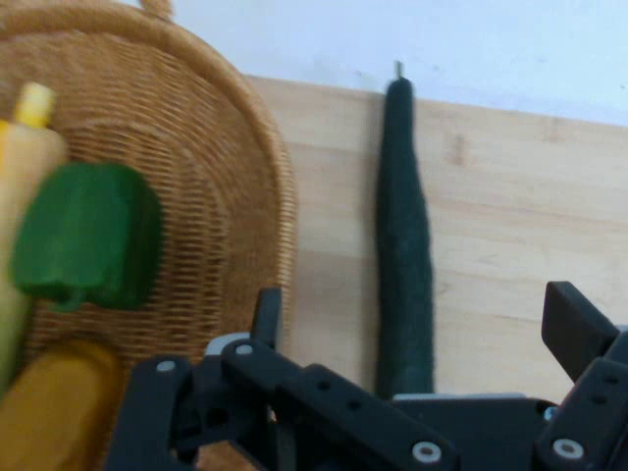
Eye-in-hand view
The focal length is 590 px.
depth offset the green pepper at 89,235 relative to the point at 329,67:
-10.5 cm
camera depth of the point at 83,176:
33.1 cm
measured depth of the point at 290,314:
37.1 cm
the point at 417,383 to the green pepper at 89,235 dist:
19.9 cm
